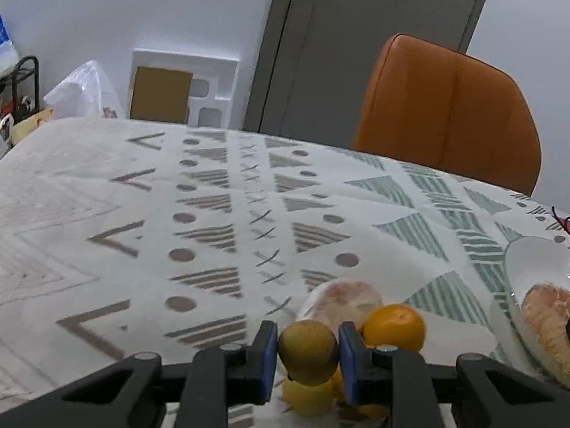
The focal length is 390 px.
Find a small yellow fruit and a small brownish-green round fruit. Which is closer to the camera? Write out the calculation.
Small yellow fruit: pixel (309, 400), depth ≈ 18.8 cm
Small brownish-green round fruit: pixel (307, 343), depth ≈ 13.1 cm
Compare the depths: 13.1 < 18.8
Closer to the camera: small brownish-green round fruit
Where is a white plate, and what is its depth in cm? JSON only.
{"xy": [534, 260], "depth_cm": 34.6}
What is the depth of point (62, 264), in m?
0.22
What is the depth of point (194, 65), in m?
1.43
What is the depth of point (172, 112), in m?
1.51
